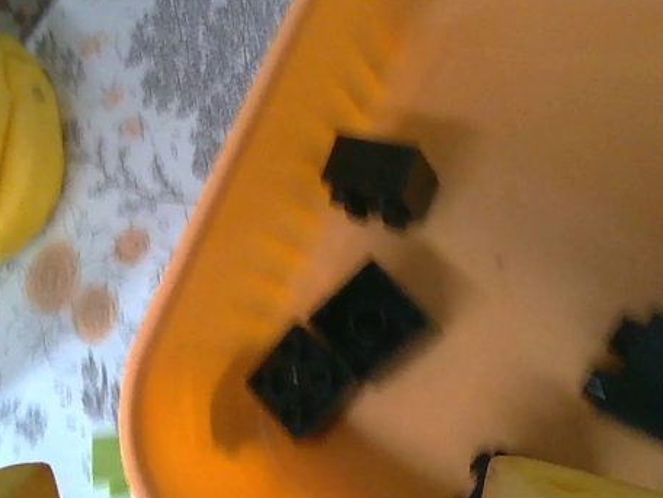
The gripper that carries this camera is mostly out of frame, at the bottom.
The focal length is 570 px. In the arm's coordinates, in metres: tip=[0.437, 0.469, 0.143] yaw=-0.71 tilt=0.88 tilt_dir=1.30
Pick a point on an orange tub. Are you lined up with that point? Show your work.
Orange tub: at (231, 198)
Spot straight below the gripper: (427, 474)
Error right in the image ≈ -0.042 m
Error up in the image ≈ 0.088 m
Image right, in the arm's axes = (cos(yaw), sin(yaw)) = (cos(-0.71), sin(-0.71)) = (0.758, -0.652)
Image up, in the arm's axes = (-sin(yaw), cos(yaw)) = (0.652, 0.758)
Move = error right × image right + error up × image up = -0.042 × (0.758, -0.652) + 0.088 × (0.652, 0.758) = (0.026, 0.094) m
Goal = tip + move = (0.437, 0.469) + (0.026, 0.094) = (0.463, 0.563) m
Distance to move = √(0.026² + 0.094²) = 0.098 m
Lined up (within 0.02 m)? 0.098 ≥ 0.02, so no
